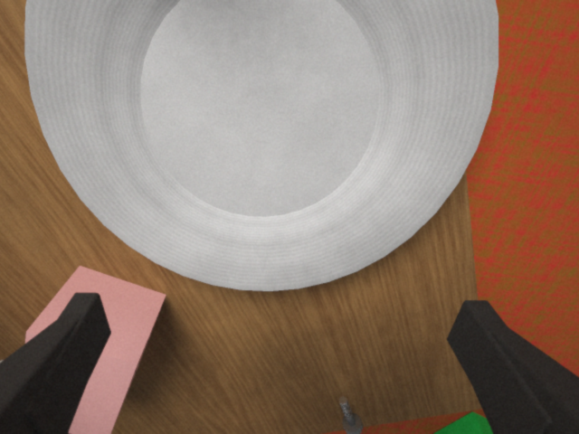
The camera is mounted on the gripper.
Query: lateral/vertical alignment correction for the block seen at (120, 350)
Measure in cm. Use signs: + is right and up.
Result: -7.5, -6.3
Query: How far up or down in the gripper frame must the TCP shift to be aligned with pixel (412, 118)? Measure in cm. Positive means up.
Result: 4.2
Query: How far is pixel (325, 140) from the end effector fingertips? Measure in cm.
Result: 8.2
